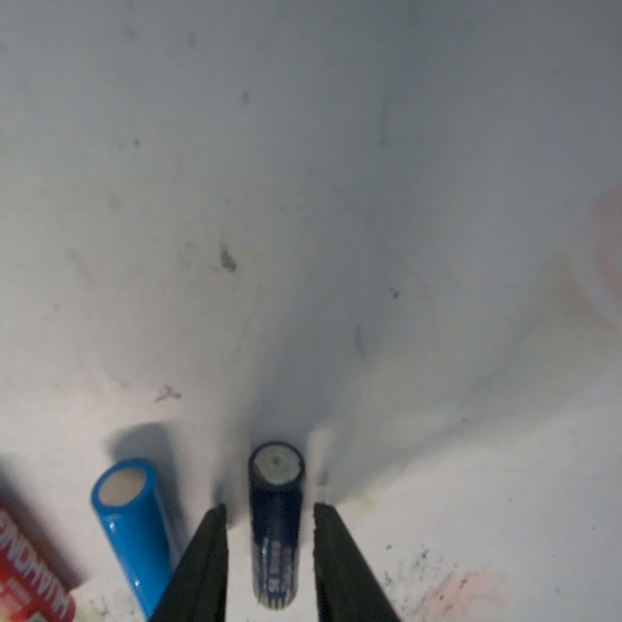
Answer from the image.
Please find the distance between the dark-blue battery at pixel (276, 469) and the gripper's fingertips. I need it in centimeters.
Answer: 2.5 cm
